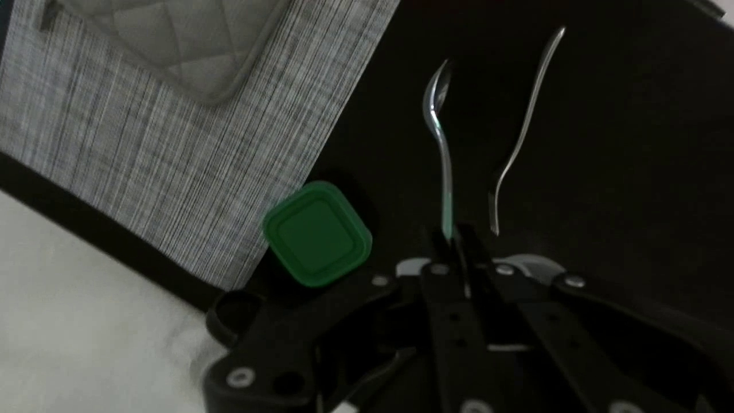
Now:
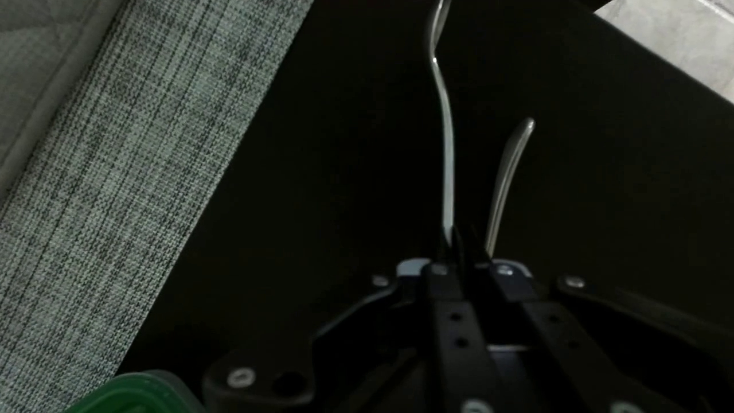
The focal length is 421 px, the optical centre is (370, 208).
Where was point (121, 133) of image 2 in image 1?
[306, 44]
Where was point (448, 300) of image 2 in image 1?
on the gripper
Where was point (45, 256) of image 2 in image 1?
[262, 119]
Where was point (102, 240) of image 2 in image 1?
[294, 110]
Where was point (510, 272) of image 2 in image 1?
on the gripper
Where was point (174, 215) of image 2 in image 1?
[335, 95]
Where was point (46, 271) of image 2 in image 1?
[263, 128]
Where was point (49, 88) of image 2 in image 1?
[270, 17]
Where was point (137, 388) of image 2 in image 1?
[321, 189]
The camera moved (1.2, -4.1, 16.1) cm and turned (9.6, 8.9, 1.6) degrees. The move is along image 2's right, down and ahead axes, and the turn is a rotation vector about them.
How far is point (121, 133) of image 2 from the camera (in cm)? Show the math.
Same point in image 1: (306, 44)
Lens distortion: small
Without the rotation = (306, 44) rotated by (-9.6, -8.9, -1.6) degrees = (238, 119)
Shift in x = 238 - 121 = 117 px
Pixels from centre = 238 - 370 = -132 px
Depth = (focal length * move right - pixels from centre * move ahead) / shift = (421 * 1.2 - (-132) * 16.1) / 117 = (505.2 - (-2125.2)) / 117 = 2630.4 / 117 = 22.5 cm
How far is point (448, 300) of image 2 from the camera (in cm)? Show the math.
Same point in image 1: it moves with the camera, so can't triangulate
Depth ~ 10.5 cm
